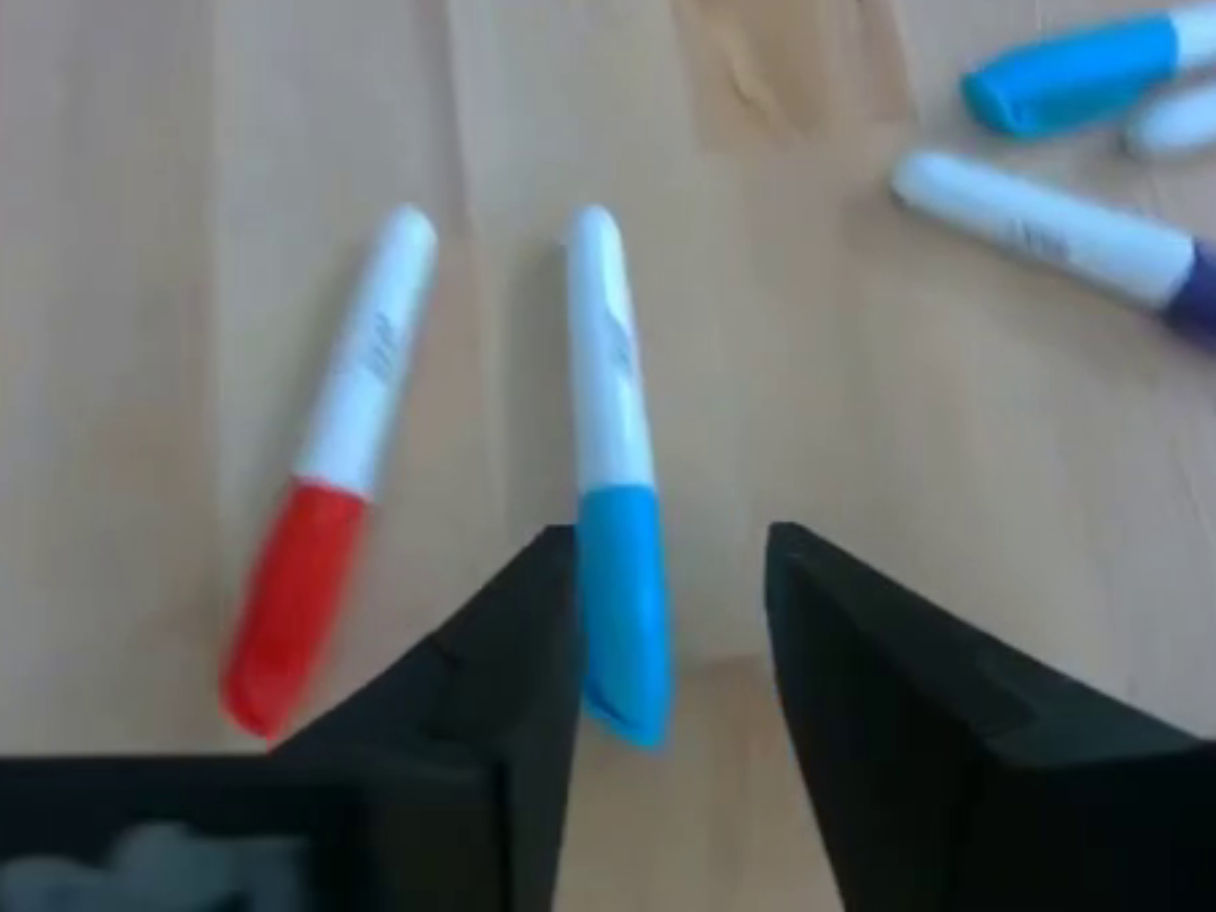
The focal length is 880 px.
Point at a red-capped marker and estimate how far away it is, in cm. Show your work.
Pixel: (324, 482)
Opposite edges: (253, 732), (410, 209)
Span in pixels = sqrt((410 - 253)**2 + (732 - 209)**2) = 546 px
Physical span ~ 9.1 cm
Depth = focal length * physical span / span in pixels = 880 * 9.1 / 546 = 14.7 cm
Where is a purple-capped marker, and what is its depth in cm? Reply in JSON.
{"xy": [1163, 264], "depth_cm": 14.6}
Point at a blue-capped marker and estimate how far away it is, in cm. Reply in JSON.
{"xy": [612, 469], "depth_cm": 13.8}
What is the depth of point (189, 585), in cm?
14.3
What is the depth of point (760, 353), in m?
0.153
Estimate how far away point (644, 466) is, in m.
0.140
